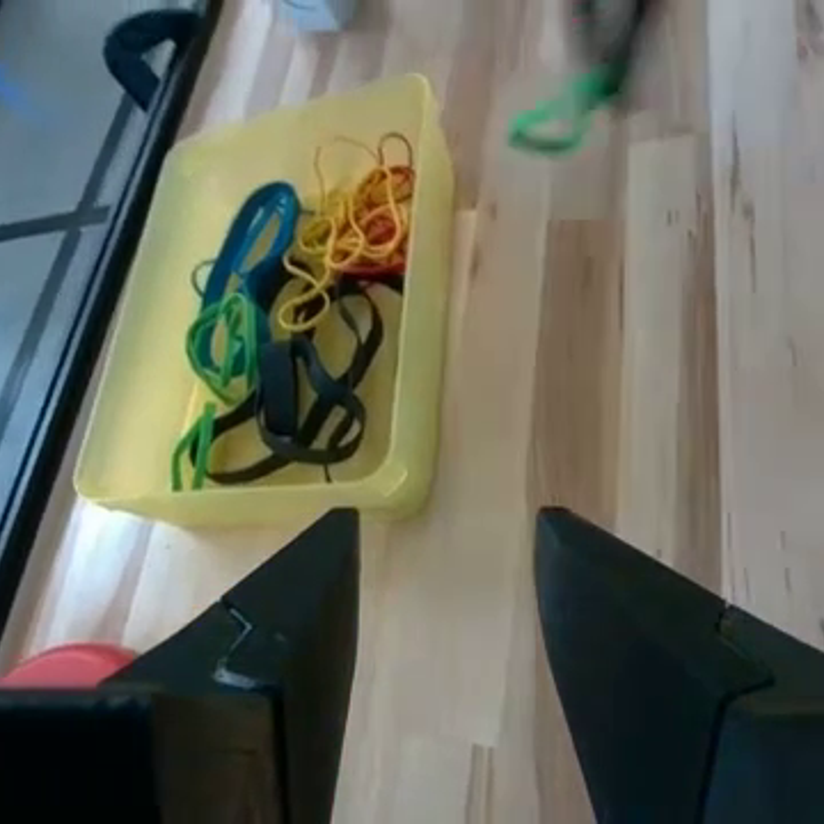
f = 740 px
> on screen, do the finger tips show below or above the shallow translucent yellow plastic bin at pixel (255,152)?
below
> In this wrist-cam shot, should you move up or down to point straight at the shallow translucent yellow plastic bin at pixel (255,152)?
up
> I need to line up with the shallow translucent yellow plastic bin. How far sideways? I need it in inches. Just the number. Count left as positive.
+4.1
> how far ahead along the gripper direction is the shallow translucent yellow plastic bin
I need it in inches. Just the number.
16.6
